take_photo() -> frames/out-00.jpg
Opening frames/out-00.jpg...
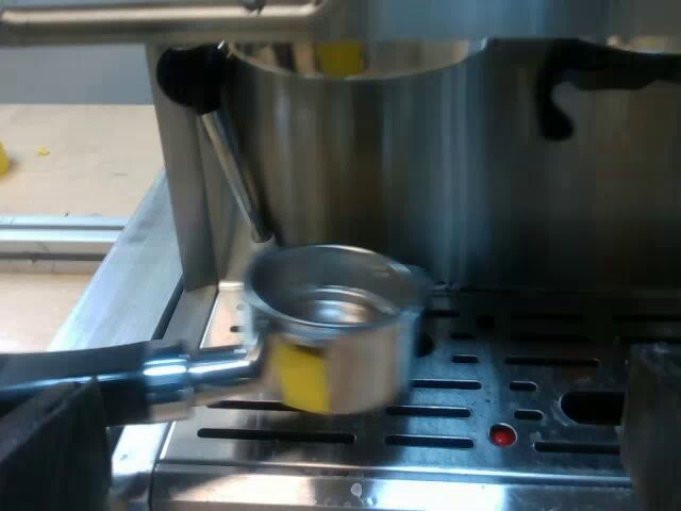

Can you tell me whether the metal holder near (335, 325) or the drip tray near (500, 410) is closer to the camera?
The metal holder

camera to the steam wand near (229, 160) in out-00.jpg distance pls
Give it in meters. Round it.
0.31 m

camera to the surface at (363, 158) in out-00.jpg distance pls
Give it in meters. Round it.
0.31 m

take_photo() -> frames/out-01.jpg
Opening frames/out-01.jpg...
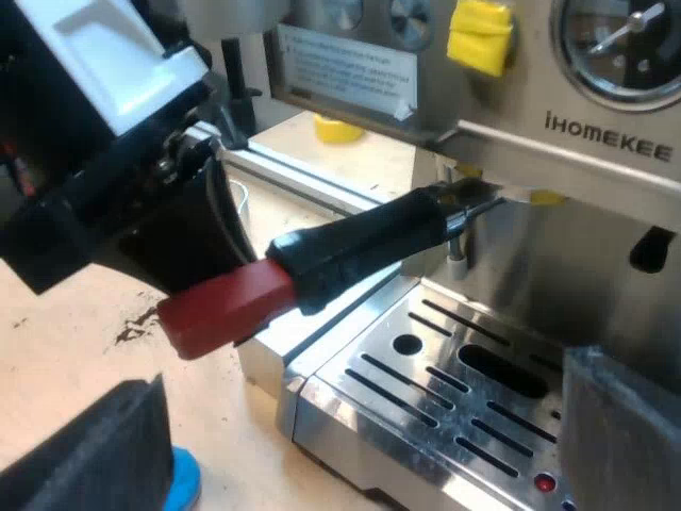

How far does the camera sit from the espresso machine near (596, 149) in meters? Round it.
0.21 m

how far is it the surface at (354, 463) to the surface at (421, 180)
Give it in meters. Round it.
0.18 m

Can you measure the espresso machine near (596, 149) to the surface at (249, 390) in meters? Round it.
0.31 m

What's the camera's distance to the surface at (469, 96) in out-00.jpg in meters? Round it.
0.29 m

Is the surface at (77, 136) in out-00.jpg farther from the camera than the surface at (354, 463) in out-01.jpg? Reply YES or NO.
YES

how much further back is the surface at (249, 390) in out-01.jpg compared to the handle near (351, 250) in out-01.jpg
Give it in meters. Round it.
0.18 m

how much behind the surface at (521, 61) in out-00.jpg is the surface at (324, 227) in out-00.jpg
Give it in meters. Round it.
0.06 m

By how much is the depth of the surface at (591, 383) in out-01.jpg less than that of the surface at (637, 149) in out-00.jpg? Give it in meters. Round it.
0.20 m

